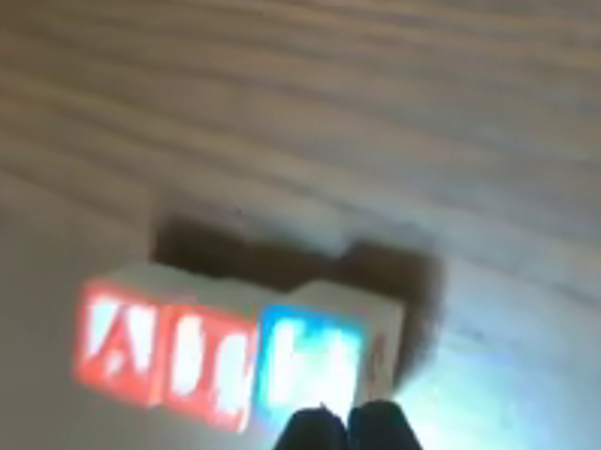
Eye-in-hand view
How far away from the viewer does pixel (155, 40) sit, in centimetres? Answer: ~30.6 cm
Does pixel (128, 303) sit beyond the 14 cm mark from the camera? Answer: yep
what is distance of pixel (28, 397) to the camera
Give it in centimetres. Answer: ~35.3 cm
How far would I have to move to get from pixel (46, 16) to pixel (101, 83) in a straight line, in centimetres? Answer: ~3.1 cm
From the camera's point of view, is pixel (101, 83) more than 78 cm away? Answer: nope
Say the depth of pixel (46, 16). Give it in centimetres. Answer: ~32.4 cm
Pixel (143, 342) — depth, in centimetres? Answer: ~28.8 cm
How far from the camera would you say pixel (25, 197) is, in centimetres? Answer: ~34.0 cm
